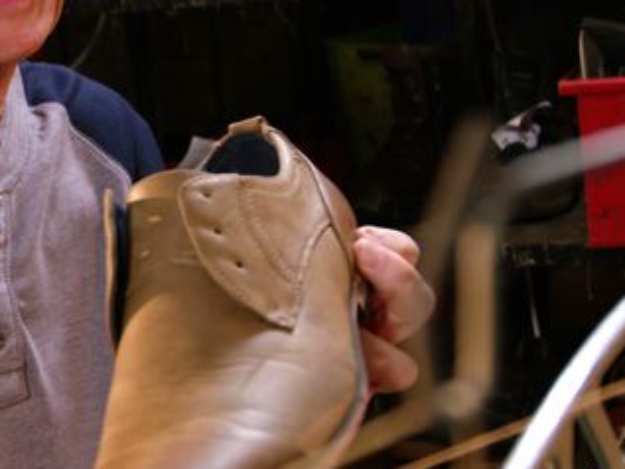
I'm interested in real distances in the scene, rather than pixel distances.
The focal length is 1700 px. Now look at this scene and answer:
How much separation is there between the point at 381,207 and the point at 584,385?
211cm

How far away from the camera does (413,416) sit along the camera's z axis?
3.28 ft

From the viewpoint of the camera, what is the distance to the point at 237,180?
94 cm

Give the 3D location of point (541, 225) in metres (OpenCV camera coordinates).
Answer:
(0.33, -0.01, 2.52)

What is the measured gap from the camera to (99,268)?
1336 mm

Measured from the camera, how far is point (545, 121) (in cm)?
258

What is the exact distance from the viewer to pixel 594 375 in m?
0.69

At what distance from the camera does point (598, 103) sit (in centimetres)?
221

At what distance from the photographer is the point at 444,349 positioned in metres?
3.01

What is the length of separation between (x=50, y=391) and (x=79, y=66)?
1.85 metres

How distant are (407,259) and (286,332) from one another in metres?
0.28

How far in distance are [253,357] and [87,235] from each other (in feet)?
1.62

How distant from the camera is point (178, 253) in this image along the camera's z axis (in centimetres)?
92

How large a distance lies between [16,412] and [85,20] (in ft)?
6.20

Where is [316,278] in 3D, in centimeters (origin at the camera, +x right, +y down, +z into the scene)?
(0, 2, 96)

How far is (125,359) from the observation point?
35.0 inches

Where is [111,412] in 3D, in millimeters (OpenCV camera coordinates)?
(-100, 89, 844)
